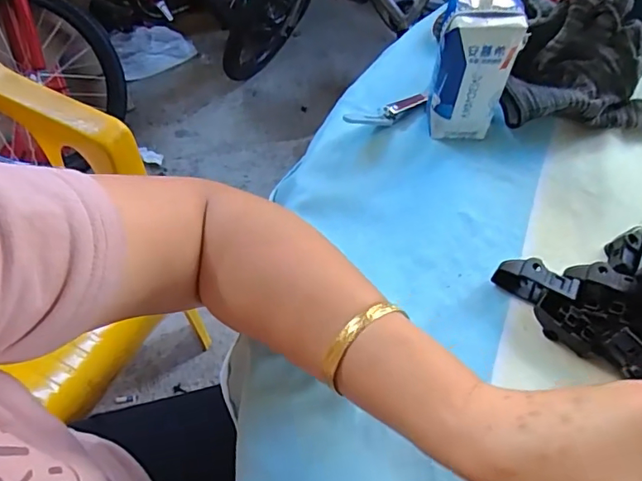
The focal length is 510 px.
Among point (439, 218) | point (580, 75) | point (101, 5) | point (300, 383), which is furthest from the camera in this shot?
point (101, 5)

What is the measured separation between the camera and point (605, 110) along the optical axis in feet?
1.390

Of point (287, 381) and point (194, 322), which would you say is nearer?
point (287, 381)

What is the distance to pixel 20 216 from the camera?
208mm

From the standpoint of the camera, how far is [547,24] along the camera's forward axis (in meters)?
0.424

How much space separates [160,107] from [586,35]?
148.9 centimetres

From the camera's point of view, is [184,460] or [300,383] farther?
[184,460]

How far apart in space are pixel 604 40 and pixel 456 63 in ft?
0.463

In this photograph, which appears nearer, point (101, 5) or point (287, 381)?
point (287, 381)

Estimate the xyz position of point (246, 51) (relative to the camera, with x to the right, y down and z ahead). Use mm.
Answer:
(-254, -638, 1757)

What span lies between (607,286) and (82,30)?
1.564 m

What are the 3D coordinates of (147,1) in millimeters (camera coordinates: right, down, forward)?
(-577, -796, 1730)

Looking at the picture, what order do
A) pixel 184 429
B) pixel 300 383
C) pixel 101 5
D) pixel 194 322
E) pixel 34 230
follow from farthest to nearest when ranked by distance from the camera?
pixel 101 5, pixel 194 322, pixel 184 429, pixel 300 383, pixel 34 230

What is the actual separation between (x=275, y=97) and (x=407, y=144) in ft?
4.642

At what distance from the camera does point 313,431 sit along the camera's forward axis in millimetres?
292

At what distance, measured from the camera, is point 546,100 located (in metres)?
0.410

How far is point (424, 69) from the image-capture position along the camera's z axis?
44.7 centimetres

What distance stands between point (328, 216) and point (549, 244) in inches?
6.21

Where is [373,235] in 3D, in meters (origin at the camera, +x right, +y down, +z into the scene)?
(0.037, -0.003, 0.365)

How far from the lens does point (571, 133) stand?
433mm

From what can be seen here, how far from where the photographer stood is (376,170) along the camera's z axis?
40.2 cm

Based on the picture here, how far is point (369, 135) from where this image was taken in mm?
422
